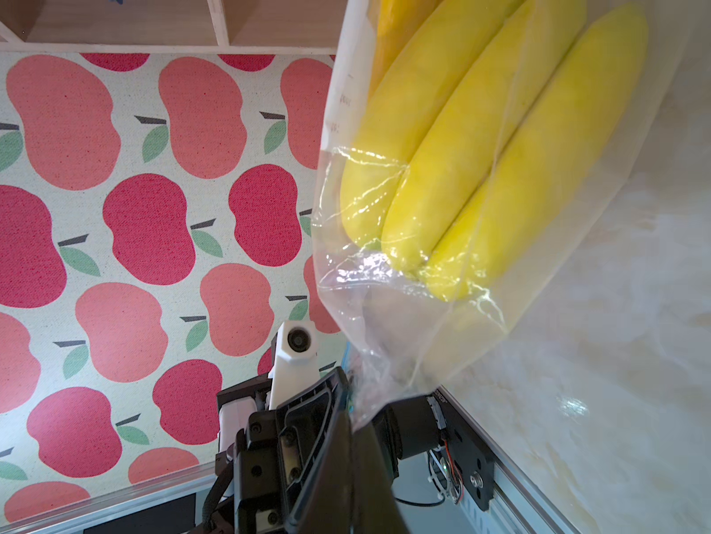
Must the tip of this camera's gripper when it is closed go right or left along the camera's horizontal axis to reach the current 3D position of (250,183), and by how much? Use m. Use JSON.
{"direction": "left", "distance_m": 0.200}

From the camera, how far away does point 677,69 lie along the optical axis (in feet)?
0.43

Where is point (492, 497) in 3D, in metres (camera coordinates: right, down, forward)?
(0.133, 0.209, 0.301)

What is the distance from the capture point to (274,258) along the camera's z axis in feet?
2.01

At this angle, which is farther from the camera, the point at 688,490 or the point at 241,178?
the point at 241,178

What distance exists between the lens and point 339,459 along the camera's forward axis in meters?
0.07

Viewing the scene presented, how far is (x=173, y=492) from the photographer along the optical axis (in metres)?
0.66

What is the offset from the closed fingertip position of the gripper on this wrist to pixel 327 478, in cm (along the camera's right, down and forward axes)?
(-0.5, -0.3, -2.8)

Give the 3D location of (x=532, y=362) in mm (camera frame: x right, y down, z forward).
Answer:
(135, 67, 233)

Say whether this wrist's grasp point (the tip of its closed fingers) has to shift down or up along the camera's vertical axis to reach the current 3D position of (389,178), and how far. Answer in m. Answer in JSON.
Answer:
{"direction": "up", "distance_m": 0.081}

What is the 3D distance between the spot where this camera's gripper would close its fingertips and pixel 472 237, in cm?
7.6

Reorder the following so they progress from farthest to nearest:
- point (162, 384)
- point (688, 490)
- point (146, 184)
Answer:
point (162, 384) → point (146, 184) → point (688, 490)

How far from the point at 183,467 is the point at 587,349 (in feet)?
2.61

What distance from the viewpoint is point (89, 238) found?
1.664ft

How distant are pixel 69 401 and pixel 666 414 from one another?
824 mm

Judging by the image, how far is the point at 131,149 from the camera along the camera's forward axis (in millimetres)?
496

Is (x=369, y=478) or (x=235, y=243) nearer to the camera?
(x=369, y=478)

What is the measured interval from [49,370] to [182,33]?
59.2cm

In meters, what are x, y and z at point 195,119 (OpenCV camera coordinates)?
(-0.283, -0.243, 0.514)

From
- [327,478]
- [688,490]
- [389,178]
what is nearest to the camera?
[327,478]

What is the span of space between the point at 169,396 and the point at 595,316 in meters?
0.72

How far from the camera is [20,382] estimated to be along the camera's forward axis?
527mm

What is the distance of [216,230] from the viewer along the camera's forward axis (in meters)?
0.57

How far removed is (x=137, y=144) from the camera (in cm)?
49.7

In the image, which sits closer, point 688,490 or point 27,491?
point 688,490

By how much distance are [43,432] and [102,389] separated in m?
0.12

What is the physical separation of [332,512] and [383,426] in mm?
306
